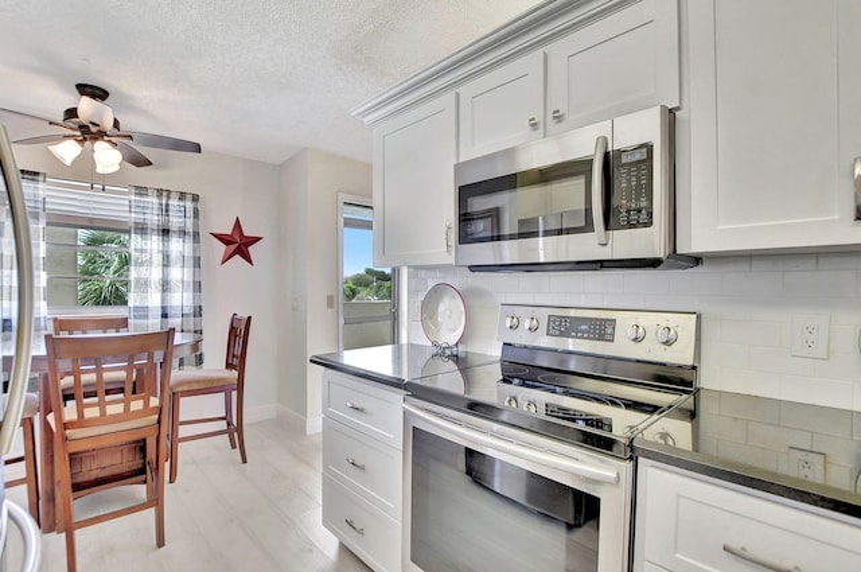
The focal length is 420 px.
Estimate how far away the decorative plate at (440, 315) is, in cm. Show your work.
Opposite edges: (443, 282), (443, 348)
Actual span ≈ 33.3 cm
Span in the image = 348 − 282 = 66 px
Depth = focal length × actual span ÷ span in the image = 420 × 33.3 ÷ 66 = 211.9 cm
